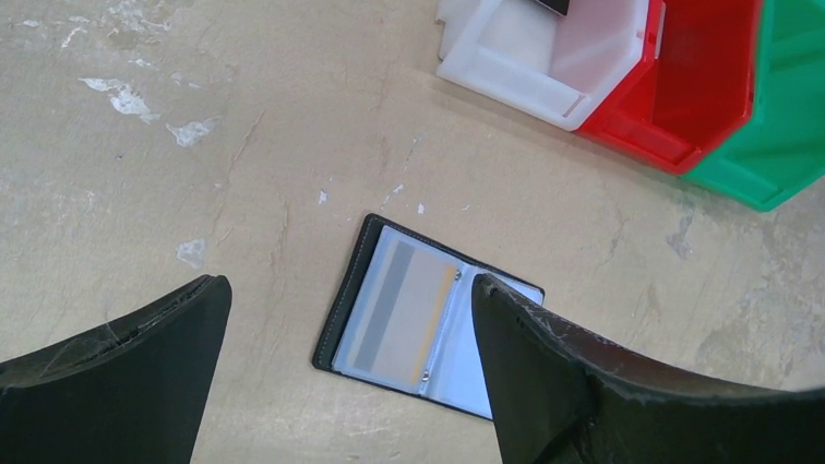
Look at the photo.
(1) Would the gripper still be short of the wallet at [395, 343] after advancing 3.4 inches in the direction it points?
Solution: no
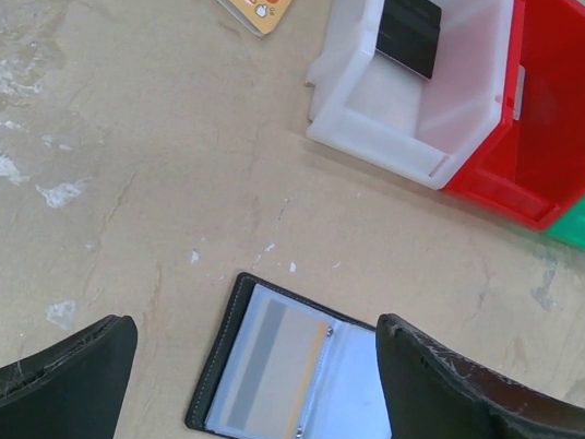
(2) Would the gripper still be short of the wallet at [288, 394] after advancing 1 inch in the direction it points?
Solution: yes
